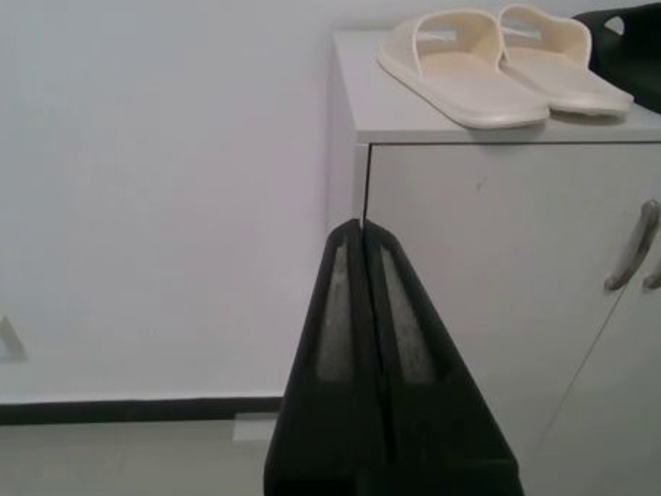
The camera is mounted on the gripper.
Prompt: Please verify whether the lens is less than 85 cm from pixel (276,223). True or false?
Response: true

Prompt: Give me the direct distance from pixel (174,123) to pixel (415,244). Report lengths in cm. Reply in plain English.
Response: About 31.6 cm apart.

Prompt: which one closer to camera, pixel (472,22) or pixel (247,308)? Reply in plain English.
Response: Pixel (472,22) is the nearer one.

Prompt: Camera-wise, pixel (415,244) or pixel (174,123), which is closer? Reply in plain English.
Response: Pixel (415,244) is closer to the camera.

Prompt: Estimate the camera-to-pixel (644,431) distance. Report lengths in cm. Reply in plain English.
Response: That's 51.8 cm.

